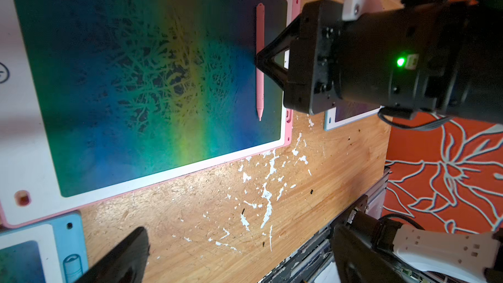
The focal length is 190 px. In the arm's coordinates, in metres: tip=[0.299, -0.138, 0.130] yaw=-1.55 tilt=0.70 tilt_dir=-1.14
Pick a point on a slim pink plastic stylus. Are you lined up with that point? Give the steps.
Slim pink plastic stylus: at (260, 88)
Going straight down, the gripper lands at: (171, 168)
Error right in the image ≈ 0.112 m
Error up in the image ≈ 0.071 m
Image right, in the arm's axes = (cos(yaw), sin(yaw)) = (cos(-1.55), sin(-1.55)) = (0.021, -1.000)
Image up, in the arm's axes = (-sin(yaw), cos(yaw)) = (1.000, 0.021)
Move = error right * image right + error up * image up = 0.112 * (0.021, -1.000) + 0.071 * (1.000, 0.021) = (0.073, -0.111) m
New position = tip + move = (0.299, -0.138) + (0.073, -0.111) = (0.372, -0.249) m
Distance to move = sqrt(0.073^2 + (-0.111)^2) = 0.133 m
Lined up (within 0.02 m)? 0.133 >= 0.02, so no
